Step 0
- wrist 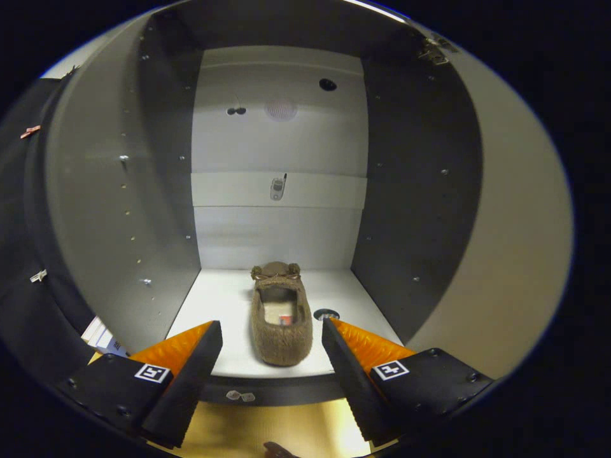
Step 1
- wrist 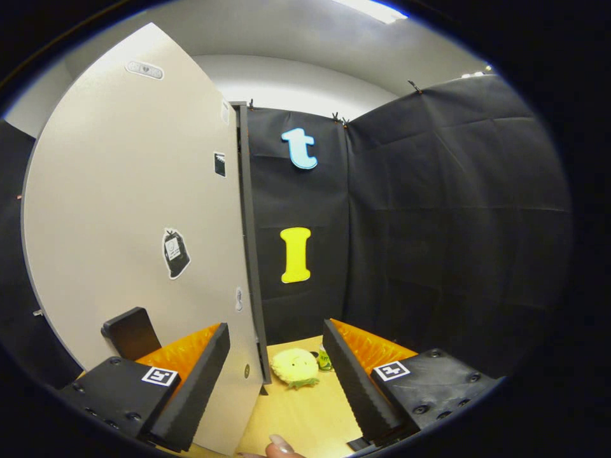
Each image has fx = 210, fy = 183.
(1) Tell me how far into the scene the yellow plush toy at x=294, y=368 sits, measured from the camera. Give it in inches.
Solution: 22.2 inches
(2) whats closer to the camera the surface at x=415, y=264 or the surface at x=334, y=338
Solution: the surface at x=334, y=338
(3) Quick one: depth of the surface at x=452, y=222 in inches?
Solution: 27.3 inches
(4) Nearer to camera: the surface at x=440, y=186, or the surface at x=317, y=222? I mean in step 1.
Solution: the surface at x=440, y=186
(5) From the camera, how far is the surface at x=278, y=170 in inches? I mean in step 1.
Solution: 43.1 inches
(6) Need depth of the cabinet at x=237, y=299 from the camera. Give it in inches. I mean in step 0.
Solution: 12.5 inches
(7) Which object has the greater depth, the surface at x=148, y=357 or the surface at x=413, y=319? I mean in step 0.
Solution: the surface at x=413, y=319
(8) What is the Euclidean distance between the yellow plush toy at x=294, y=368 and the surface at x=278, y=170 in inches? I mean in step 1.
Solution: 41.9 inches
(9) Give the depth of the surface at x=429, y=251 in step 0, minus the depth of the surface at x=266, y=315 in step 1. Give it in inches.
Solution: -33.9 inches
